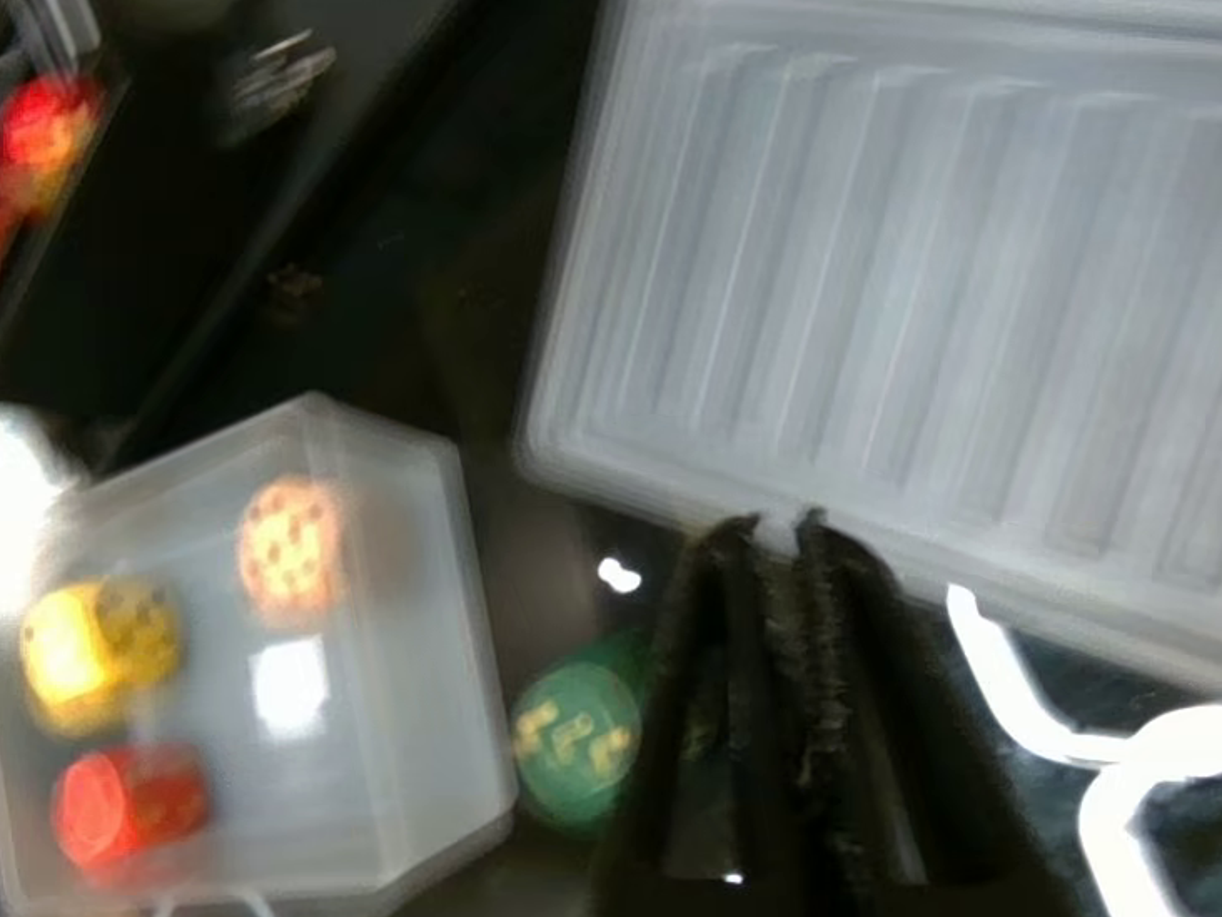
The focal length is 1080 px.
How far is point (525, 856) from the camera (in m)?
0.441
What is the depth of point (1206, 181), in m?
0.306
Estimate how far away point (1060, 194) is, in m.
0.325
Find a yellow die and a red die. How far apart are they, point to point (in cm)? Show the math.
Yellow die: at (95, 632), depth: about 51.6 cm
Red die: at (132, 802), depth: about 51.2 cm
Gap across the image: about 8.4 cm
Depth gap = 51.6 - 51.2 = 0.4 cm
Distance = sqrt(gap across the image^2 + depth gap^2) = sqrt(8.4^2 + 0.4^2) = 8.4 cm
